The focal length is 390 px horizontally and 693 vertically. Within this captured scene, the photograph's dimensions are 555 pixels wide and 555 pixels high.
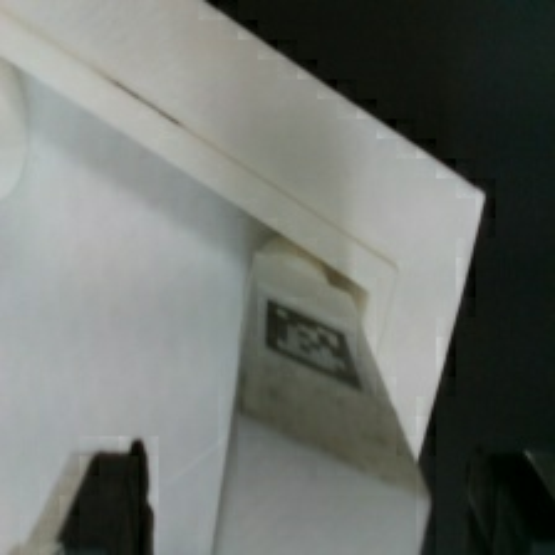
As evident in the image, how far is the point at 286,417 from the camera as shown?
2.47 inches

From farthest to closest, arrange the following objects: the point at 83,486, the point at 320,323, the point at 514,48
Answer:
the point at 514,48 → the point at 320,323 → the point at 83,486

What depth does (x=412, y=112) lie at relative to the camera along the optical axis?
140 mm

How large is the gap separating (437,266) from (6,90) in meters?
0.144

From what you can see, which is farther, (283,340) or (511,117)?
(511,117)

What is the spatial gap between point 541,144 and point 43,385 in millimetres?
191

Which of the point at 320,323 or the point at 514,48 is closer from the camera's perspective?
the point at 320,323

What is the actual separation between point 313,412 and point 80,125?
11.2cm

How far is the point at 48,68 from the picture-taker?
0.367 ft

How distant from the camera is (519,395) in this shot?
154mm

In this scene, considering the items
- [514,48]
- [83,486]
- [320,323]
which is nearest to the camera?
[83,486]

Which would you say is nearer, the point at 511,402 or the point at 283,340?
the point at 283,340

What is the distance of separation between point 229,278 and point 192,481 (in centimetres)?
4.9

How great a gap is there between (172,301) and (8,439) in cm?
7.3

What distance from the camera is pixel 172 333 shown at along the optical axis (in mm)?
148

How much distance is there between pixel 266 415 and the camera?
6.1 cm

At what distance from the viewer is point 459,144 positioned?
0.141m

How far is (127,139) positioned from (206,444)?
71mm

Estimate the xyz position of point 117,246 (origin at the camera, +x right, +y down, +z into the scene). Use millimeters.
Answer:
(-60, -5, 143)

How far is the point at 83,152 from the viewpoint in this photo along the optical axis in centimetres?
13.9

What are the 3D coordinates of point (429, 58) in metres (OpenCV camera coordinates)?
(0.052, -0.042, 0.137)

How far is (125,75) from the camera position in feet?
0.366

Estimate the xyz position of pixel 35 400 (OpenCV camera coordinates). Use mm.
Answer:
(-94, 27, 151)
